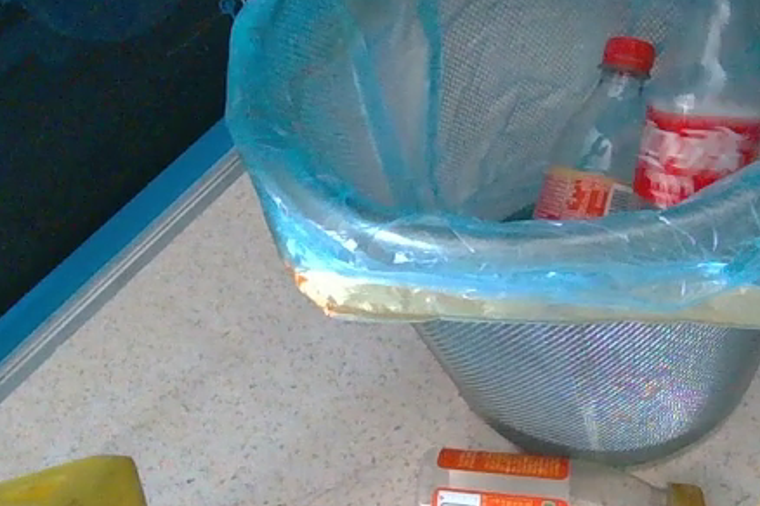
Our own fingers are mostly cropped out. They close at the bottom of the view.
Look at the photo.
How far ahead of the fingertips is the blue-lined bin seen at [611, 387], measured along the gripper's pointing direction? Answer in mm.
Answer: About 170 millimetres
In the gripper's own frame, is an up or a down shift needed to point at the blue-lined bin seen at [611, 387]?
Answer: Down
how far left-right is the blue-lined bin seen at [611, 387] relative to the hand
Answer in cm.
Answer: Right: 7.3 centimetres
